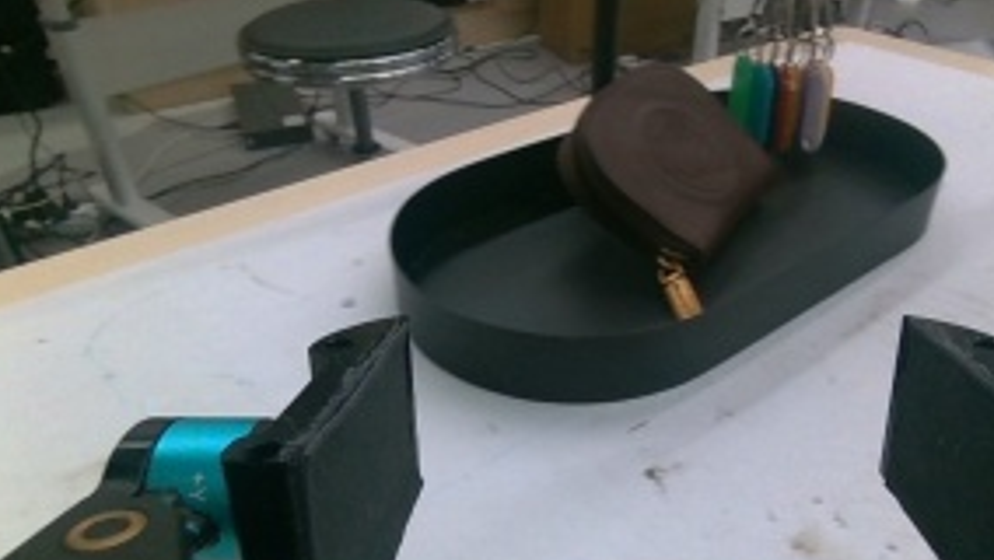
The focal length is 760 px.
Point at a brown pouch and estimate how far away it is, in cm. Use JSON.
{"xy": [663, 166], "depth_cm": 33.3}
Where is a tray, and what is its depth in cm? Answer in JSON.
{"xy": [530, 299], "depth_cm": 32.6}
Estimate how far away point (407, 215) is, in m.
0.328
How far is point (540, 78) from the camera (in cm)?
250.1
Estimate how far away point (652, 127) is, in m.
0.342
